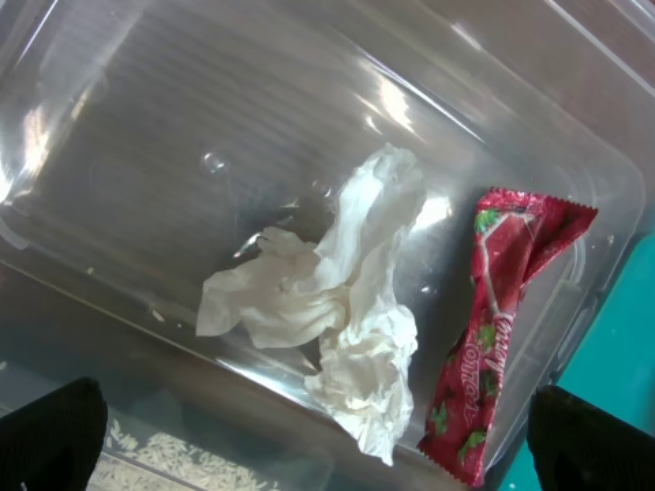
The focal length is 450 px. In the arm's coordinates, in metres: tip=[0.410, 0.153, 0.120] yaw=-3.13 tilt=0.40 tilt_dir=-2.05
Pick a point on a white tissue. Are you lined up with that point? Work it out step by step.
White tissue: at (310, 292)
Where the gripper would land: (275, 310)
Error right in the picture ~ 0.012 m
Error up in the picture ~ 0.009 m
Picture right, in the arm's axes = (cos(yaw), sin(yaw)) = (cos(-3.13), sin(-3.13)) = (-1.000, -0.012)
Picture up, in the arm's axes = (-sin(yaw), cos(yaw)) = (0.012, -1.000)
Move = error right * picture right + error up * picture up = 0.012 * (-1.000, -0.012) + 0.009 * (0.012, -1.000) = (-0.012, -0.009) m
New position = tip + move = (0.410, 0.153) + (-0.012, -0.009) = (0.398, 0.144) m
Length of the move = sqrt((-0.012)**2 + (-0.009)**2) = 0.015 m
Lined up (within 0.02 m)? 0.015 < 0.02, so yes
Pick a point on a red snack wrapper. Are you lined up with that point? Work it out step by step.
Red snack wrapper: at (528, 224)
Where the gripper would land: (275, 310)
Error right in the picture ~ 0.125 m
Error up in the picture ~ 0.033 m
Picture right, in the arm's axes = (cos(yaw), sin(yaw)) = (cos(-3.13), sin(-3.13)) = (-1.000, -0.012)
Picture up, in the arm's axes = (-sin(yaw), cos(yaw)) = (0.012, -1.000)
Move = error right * picture right + error up * picture up = 0.125 * (-1.000, -0.012) + 0.033 * (0.012, -1.000) = (-0.125, -0.035) m
New position = tip + move = (0.410, 0.153) + (-0.125, -0.035) = (0.285, 0.118) m
Length of the move = sqrt((-0.125)**2 + (-0.035)**2) = 0.130 m
Lined up (within 0.02 m)? 0.130 >= 0.02, so no
